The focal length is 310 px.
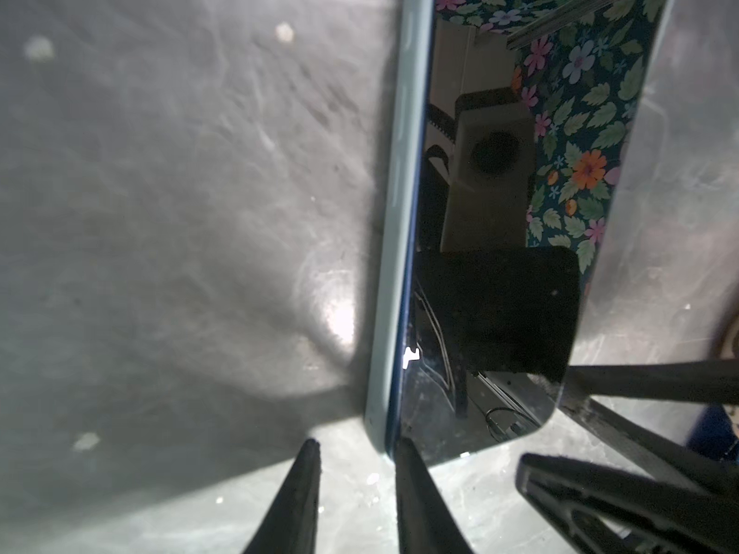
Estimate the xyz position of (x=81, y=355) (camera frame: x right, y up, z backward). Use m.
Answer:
(-0.062, -0.016, -0.064)

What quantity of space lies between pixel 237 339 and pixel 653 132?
0.540 feet

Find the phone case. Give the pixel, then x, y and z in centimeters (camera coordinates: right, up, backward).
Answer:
[395,240], at (0.7, 0.9, -8.3)

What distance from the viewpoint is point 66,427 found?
0.067 metres

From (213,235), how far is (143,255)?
14 millimetres

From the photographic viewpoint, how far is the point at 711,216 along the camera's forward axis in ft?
0.548

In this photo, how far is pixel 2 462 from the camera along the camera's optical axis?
6.4cm

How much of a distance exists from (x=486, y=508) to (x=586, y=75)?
18.8cm

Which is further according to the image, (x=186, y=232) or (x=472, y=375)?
(x=472, y=375)

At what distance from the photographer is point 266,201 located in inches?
2.77

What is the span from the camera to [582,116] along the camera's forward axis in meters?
0.093

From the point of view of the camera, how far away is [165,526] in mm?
86

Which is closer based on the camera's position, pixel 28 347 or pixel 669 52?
pixel 28 347

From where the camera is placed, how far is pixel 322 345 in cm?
8.9

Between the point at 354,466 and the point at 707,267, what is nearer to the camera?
the point at 354,466

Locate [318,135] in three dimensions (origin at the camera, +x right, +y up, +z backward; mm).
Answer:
(-12, 30, -70)

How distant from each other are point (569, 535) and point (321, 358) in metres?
0.098

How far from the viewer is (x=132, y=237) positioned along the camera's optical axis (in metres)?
0.061
